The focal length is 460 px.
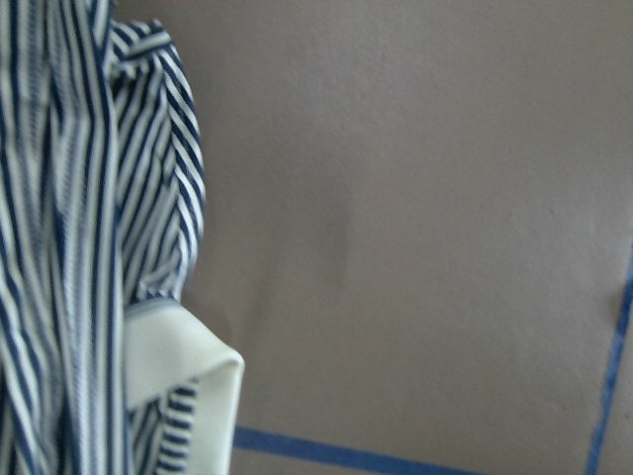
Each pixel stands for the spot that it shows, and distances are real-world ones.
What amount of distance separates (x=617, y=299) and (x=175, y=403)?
0.279 m

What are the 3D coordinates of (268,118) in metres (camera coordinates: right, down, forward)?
(-0.024, -0.058, 0.224)

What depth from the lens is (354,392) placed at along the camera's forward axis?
0.236 meters

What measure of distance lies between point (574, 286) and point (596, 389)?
0.069 meters

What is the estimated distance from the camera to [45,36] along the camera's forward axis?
180 millimetres

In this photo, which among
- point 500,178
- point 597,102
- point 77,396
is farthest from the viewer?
point 597,102

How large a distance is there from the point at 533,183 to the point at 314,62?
5.96 inches

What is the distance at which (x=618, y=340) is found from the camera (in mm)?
299

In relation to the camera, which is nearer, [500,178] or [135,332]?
[135,332]

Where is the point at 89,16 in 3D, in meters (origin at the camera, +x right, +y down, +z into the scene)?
(-0.092, -0.089, 0.185)

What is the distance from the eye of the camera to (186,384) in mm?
195

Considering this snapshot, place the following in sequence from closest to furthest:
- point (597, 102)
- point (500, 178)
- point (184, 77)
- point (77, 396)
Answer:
point (77, 396) → point (184, 77) → point (500, 178) → point (597, 102)

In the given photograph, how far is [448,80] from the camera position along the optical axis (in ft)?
0.850

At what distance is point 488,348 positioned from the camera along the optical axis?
0.265 metres

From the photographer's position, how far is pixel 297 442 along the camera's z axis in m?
0.225

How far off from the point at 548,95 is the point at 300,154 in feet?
0.550

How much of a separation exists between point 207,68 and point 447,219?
0.149m

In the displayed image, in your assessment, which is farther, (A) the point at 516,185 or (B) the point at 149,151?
(A) the point at 516,185

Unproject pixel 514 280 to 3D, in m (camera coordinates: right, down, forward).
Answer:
(0.117, 0.026, 0.272)

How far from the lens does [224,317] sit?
214 millimetres

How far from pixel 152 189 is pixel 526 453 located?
25.8 centimetres

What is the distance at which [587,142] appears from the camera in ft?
0.961

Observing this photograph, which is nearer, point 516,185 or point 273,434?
point 273,434
